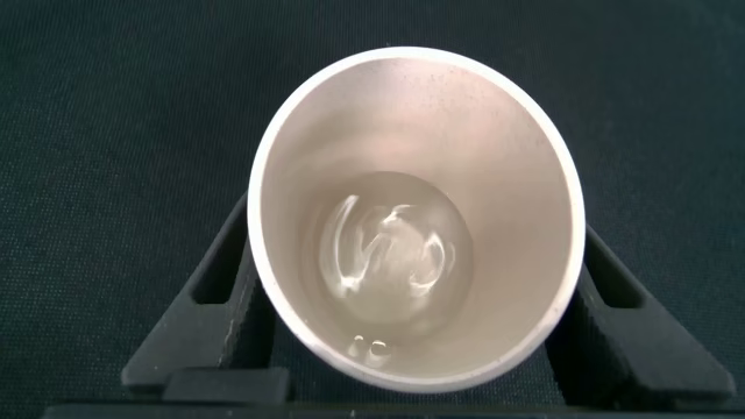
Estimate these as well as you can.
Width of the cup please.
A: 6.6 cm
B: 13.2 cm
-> A
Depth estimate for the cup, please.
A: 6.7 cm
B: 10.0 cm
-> B
